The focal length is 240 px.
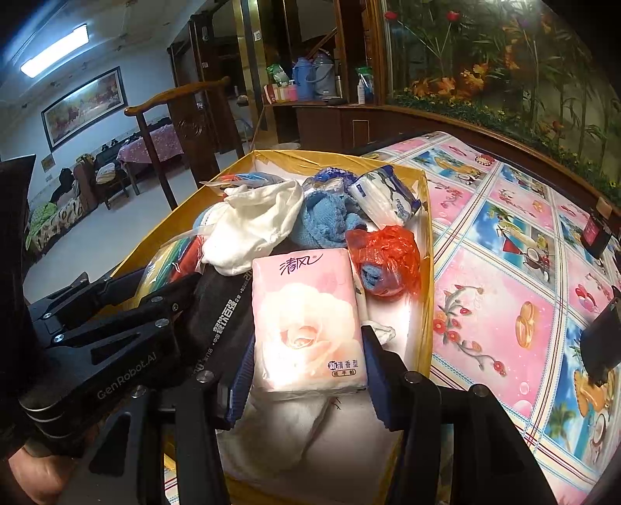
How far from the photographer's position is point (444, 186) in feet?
0.975

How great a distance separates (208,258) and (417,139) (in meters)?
0.503

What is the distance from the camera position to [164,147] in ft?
8.564

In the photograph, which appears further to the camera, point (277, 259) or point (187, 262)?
point (187, 262)

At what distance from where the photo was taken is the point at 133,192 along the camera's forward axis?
2792 millimetres

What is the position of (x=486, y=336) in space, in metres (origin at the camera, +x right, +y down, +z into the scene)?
(0.134, 0.051, 0.135)

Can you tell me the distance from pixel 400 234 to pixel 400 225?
0.052 feet

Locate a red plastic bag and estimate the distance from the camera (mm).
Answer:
(388, 256), 149 mm

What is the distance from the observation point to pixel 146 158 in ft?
8.217

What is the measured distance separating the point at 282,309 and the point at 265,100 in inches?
84.65

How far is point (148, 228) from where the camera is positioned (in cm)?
192.7

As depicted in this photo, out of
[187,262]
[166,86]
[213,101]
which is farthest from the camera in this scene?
[166,86]

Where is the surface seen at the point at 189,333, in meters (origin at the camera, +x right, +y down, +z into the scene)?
(-0.069, 0.038, 0.125)

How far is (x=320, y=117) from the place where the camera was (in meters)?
1.345

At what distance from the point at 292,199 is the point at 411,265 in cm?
9.3

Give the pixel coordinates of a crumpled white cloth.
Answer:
(256, 225)

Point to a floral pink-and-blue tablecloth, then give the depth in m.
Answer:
[505, 291], 0.158 m

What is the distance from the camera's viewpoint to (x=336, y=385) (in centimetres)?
9.0

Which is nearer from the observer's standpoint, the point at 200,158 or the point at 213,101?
the point at 200,158

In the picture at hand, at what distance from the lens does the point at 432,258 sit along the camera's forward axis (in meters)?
0.139

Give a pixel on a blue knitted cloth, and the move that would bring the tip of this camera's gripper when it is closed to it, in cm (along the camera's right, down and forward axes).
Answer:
(326, 222), offset (1.3, -6.9, 3.4)

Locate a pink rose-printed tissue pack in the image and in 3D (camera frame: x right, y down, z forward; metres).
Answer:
(307, 323), at (0.000, 0.025, 0.106)
